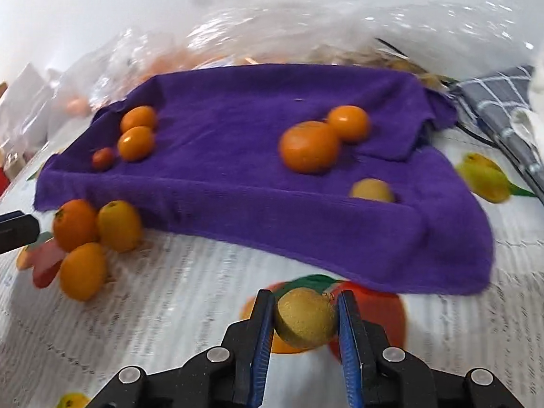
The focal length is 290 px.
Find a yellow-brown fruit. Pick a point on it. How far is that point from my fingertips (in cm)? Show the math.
Where the fingertips would meet: at (307, 304), depth ≈ 12.9 cm
Yellow-brown fruit: at (306, 318), depth ≈ 10.2 cm
Forward = object depth - fingertip depth = 10.2 - 12.9 = -2.7 cm
Right of the fingertips ≈ -0.1 cm
Down from the fingertips ≈ -0.2 cm
Straight-line distance = √(forward² + right² + down²) = √((-2.7)² + (-0.1)² + (-0.2)²) = 2.7 cm
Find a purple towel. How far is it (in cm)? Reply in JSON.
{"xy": [252, 167], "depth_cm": 21.6}
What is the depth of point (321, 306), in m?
0.106
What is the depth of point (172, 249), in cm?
17.5
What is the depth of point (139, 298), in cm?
15.1
